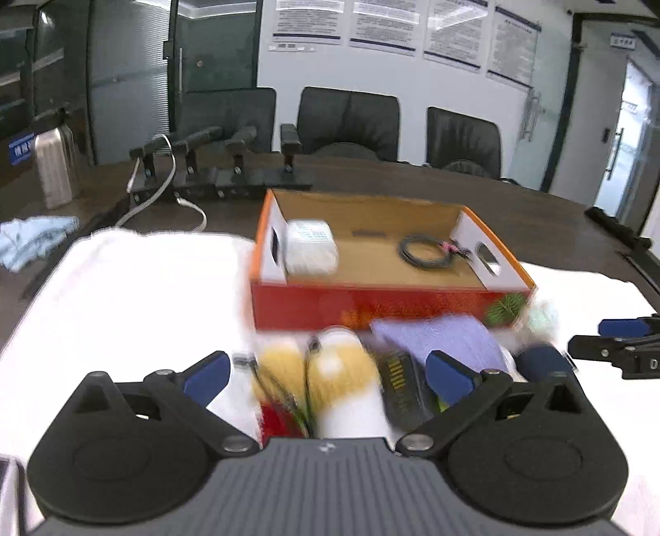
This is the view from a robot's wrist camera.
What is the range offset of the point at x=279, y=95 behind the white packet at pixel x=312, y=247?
Just about 2.0 m.
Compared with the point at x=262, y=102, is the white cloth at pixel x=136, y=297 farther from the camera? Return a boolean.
false
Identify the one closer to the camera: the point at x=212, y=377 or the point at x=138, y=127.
The point at x=212, y=377 is nearer.
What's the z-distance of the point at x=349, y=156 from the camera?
It's 1.3 m away.
